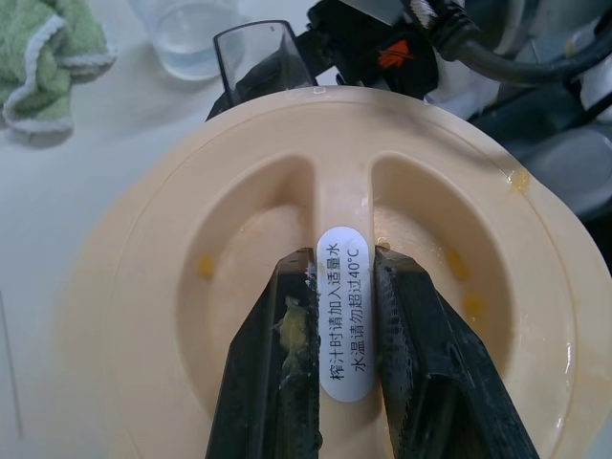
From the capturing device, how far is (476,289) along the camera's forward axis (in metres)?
0.113

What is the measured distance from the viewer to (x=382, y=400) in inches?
3.34

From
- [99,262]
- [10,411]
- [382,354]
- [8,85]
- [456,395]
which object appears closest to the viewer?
[456,395]

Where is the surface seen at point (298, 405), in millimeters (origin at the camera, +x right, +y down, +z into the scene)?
(-1, 28, 59)

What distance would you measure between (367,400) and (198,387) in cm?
4.3

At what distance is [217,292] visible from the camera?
11.7cm

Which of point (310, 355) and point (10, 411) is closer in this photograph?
point (310, 355)

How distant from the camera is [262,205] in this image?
0.413 ft

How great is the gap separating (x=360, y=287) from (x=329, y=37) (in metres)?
0.139

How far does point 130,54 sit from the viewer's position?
0.359 m

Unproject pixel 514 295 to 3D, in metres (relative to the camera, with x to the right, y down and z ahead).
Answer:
(0.057, 0.018, 0.102)

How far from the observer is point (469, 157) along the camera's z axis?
0.395 feet

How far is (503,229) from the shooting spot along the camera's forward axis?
110 millimetres

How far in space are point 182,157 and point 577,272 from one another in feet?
0.398

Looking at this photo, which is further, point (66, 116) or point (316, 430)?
point (66, 116)

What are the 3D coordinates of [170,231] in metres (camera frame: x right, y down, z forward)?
(-0.040, 0.001, 0.110)

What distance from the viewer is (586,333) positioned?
0.096m

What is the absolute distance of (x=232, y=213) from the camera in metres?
0.120

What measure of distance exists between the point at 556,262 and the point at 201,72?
1.103ft

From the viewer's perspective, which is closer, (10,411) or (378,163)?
(378,163)

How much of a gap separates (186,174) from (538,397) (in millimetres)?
114

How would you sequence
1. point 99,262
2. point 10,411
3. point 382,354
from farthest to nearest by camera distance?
point 10,411 > point 99,262 > point 382,354
